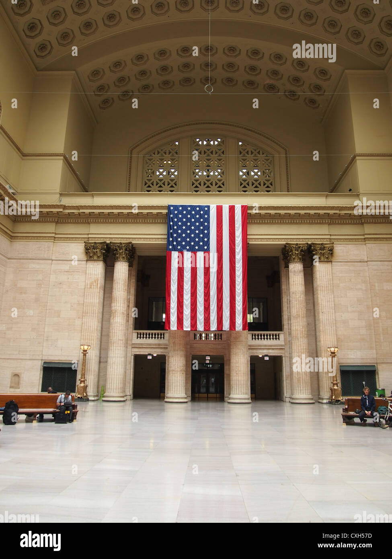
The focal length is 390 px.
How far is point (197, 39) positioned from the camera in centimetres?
2247

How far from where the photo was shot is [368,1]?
2006cm

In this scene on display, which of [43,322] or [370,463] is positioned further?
[43,322]

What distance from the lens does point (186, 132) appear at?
26.1 meters

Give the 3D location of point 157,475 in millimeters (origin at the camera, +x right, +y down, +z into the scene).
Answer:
(-554, 2808, 5652)

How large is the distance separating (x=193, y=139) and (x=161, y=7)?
24.8 ft

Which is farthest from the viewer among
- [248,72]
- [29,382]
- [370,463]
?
[248,72]

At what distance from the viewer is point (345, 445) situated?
8219 millimetres

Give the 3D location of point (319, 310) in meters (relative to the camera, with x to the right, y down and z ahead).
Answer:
(6.31, 1.57, 20.08)

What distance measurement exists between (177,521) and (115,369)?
1646 cm

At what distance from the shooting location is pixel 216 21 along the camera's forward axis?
2188 centimetres

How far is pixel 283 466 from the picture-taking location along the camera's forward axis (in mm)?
6281

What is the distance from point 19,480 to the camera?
5199 millimetres

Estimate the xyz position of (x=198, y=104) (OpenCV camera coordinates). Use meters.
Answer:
(0.19, -11.77, 26.53)

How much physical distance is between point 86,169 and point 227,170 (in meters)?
9.12

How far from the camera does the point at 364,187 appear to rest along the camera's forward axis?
68.8 feet

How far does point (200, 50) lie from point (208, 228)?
11.3m

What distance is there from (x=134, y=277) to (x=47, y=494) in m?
17.8

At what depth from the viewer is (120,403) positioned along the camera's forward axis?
18.6m

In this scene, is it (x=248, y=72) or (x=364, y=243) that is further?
(x=248, y=72)

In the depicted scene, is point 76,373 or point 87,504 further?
point 76,373
